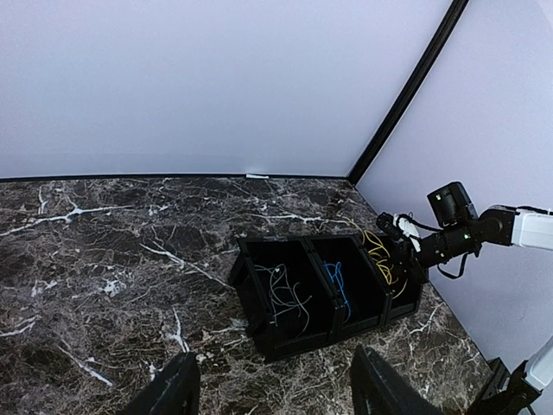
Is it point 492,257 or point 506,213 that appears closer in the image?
point 506,213

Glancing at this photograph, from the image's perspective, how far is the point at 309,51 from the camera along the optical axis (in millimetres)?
560

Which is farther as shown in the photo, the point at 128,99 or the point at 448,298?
the point at 448,298

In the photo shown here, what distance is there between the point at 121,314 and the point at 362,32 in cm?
71.8

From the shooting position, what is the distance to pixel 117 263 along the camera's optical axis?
1.329 ft

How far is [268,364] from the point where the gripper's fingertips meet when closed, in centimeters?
33.4

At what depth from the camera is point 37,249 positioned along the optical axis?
0.354m

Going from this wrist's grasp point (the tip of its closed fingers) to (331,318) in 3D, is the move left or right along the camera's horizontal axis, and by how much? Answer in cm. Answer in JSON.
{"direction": "right", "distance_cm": 8.8}

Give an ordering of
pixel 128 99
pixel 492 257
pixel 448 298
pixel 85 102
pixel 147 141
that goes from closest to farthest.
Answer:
pixel 85 102
pixel 128 99
pixel 147 141
pixel 492 257
pixel 448 298

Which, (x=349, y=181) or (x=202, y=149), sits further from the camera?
(x=349, y=181)

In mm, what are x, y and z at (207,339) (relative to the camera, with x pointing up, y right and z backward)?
(-181, -85, -379)

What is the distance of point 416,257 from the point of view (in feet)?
1.603

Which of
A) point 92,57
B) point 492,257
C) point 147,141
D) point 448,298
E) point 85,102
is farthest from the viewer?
point 448,298

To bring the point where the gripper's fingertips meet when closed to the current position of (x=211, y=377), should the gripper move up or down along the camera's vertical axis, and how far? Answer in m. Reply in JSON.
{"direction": "down", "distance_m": 0.165}

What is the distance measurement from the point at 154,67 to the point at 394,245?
0.574 m

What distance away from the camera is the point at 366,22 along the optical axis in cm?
55.3

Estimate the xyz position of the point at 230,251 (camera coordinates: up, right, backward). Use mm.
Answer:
(-74, -68, -515)

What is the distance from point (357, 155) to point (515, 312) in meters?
0.660

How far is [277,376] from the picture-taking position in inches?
14.67

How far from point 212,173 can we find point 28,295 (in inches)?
18.97

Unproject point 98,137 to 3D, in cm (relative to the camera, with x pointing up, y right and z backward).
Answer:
(13.5, -32.2, -48.4)

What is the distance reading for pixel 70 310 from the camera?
0.319 m

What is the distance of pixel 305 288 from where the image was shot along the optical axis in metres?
0.465

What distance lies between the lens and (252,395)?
339 millimetres

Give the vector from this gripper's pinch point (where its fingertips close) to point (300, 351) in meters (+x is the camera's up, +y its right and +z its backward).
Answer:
(-0.146, 0.041, -0.291)

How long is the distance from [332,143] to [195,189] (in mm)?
418

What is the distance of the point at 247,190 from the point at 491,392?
2.481 ft
